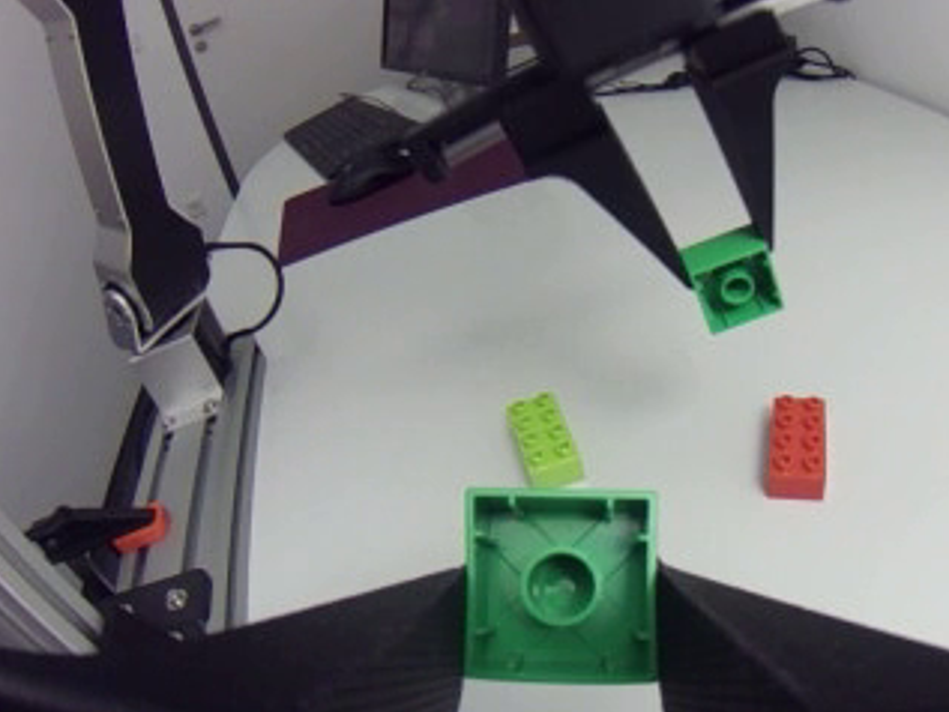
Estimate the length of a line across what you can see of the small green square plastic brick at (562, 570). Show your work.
Physical span ≈ 3.1 cm
Opposite edges: (560, 680), (564, 491)
Span in pixels = √((564 − 560)² + (680 − 491)²) = 189 px
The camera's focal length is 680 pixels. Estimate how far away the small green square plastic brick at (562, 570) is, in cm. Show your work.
Distance from the camera = focal length × physical span / span in pixels = 680 × 3.1 / 189 = 11.2 cm
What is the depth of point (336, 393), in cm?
50.8
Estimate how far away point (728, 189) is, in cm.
66.1
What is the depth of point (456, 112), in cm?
21.4
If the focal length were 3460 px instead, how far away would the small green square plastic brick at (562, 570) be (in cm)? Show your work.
Distance from the camera = focal length × physical span / span in pixels = 3460 × 3.1 / 189 = 56.8 cm
